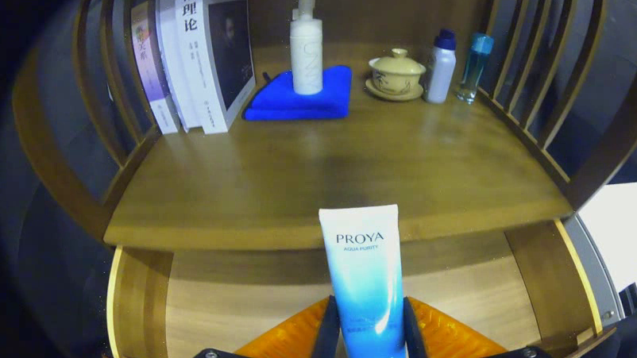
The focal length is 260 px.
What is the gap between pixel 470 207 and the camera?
0.214 meters

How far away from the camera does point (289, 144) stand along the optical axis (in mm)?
299

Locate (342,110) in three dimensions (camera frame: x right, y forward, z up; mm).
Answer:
(29, 329, 102)

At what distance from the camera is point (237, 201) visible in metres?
0.242

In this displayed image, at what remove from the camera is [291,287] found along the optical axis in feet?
0.914

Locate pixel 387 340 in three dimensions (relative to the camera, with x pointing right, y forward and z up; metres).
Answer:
(0.030, 0.102, -0.092)

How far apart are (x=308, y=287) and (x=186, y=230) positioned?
0.507ft

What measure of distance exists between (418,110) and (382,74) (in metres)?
0.080

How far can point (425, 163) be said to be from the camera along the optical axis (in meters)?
0.263

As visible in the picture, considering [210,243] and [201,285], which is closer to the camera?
[210,243]

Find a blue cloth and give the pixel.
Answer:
(287, 102)

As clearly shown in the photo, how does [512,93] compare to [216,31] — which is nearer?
[216,31]

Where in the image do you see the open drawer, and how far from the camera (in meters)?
[220, 302], 0.267 meters

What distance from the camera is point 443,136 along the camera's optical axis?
0.299m

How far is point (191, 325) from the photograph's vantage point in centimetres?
24.3

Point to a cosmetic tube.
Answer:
(365, 292)

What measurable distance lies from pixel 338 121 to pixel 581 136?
1.039ft

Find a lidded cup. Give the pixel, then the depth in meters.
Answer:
(396,71), 0.317 meters

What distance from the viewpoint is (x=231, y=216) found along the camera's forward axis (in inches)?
9.03

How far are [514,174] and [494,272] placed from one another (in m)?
0.150

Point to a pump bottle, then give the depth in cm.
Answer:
(306,47), 30.3 cm

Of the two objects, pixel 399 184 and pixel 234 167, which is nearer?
pixel 399 184
